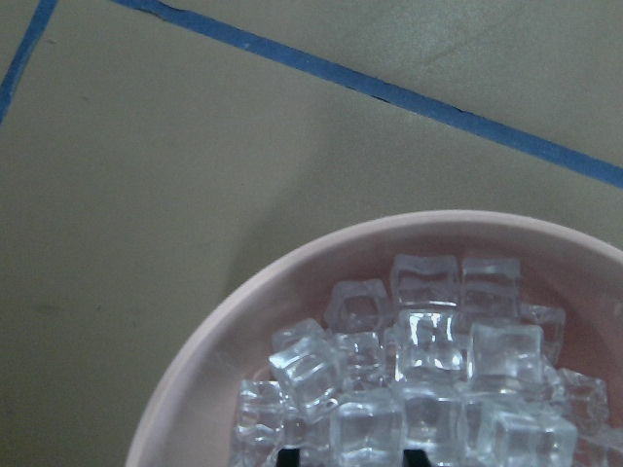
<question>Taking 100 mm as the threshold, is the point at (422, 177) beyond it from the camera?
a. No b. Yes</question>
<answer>b</answer>
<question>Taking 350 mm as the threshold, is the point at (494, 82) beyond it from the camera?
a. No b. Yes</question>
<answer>a</answer>
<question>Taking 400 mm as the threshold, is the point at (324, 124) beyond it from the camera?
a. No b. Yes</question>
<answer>a</answer>
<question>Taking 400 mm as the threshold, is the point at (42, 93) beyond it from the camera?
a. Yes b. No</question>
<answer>b</answer>
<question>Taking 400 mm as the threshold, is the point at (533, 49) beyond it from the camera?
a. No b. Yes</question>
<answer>a</answer>
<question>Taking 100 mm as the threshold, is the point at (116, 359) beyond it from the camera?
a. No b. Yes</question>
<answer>b</answer>
